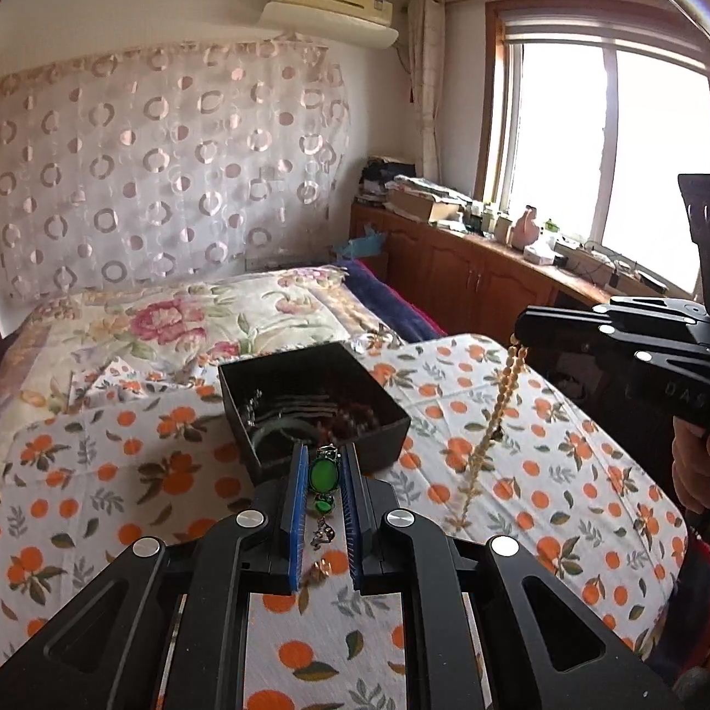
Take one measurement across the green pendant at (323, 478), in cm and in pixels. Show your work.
Real size ~ 1.2 cm
Edges: (322, 493), (326, 459)
Size in the image = sqrt((326 - 322)**2 + (493 - 459)**2) = 34 px
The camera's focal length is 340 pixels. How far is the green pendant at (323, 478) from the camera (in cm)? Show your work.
Distance from the camera = focal length * real size / size in the image = 340 * 1.2 / 34 = 12.0 cm
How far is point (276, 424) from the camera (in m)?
0.301
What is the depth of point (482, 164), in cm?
159.8
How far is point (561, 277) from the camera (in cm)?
112.5
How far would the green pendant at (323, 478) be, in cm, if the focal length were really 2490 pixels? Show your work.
Distance from the camera = focal length * real size / size in the image = 2490 * 1.2 / 34 = 87.9 cm
